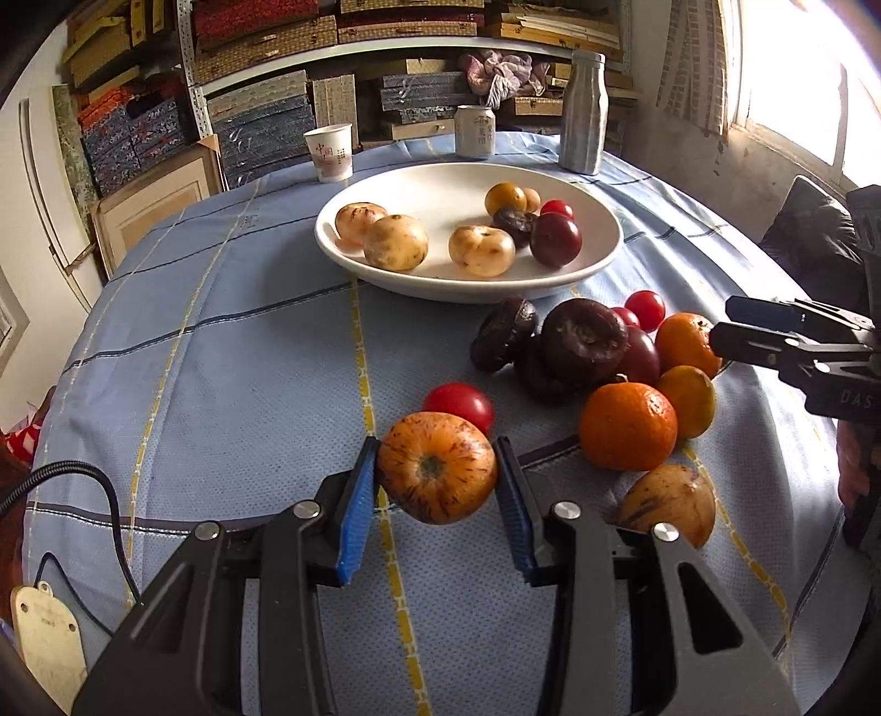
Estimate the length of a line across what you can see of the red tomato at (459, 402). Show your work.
Real size ≈ 2.9 cm
Endpoints: (430, 392), (494, 416)
Apparent size = √((494 − 430)² + (416 − 392)²) = 68 px
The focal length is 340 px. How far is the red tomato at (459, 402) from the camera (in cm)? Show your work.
Distance = focal length × real size / apparent size = 340 × 2.9 / 68 = 14.5 cm
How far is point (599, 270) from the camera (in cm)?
18.9
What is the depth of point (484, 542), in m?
0.12
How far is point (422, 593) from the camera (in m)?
0.11
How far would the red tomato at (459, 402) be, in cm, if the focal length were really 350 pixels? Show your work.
Distance = focal length × real size / apparent size = 350 × 2.9 / 68 = 14.9 cm
